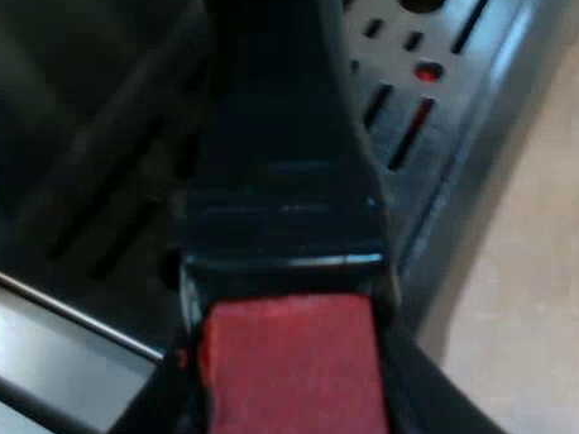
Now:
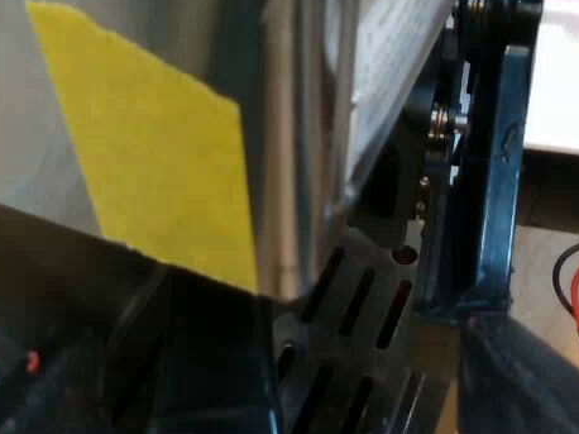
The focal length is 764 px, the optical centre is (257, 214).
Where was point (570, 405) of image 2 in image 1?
on the gripper
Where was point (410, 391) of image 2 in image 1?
[423, 225]
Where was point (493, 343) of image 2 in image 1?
on the gripper
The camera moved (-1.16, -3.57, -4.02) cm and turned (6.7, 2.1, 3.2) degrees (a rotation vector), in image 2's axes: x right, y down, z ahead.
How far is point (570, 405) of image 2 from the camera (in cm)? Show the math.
In image 1: it moves with the camera, so can't triangulate
Depth ≈ 8.8 cm
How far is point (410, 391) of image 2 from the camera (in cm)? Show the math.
In image 1: (423, 225)
Lens distortion: small
Corrected for the turn = (423, 225) rotated by (-6.7, -2.1, -3.2) degrees = (398, 306)
Parallax in y = 306 − 391 = -85 px
Pixels from centre = 306 − 214 = 92 px
Depth = (focal length × move down − pixels from centre × move ahead) ÷ parallax = (764 × (-3.57) − 92 × (-4.02)) ÷ (-85) = (-2727.48 − (-369.84)) ÷ (-85) = -2357.64 ÷ (-85) = 27.7 cm
